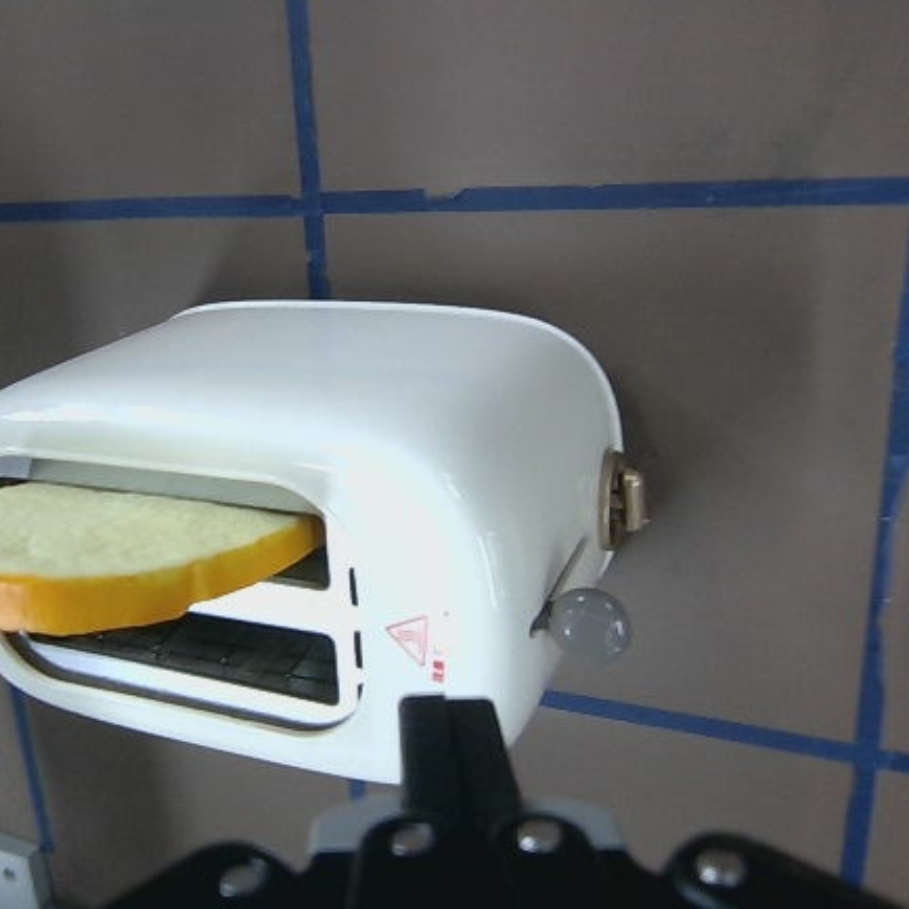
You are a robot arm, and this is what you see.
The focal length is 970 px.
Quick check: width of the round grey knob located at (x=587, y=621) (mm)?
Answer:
24 millimeters
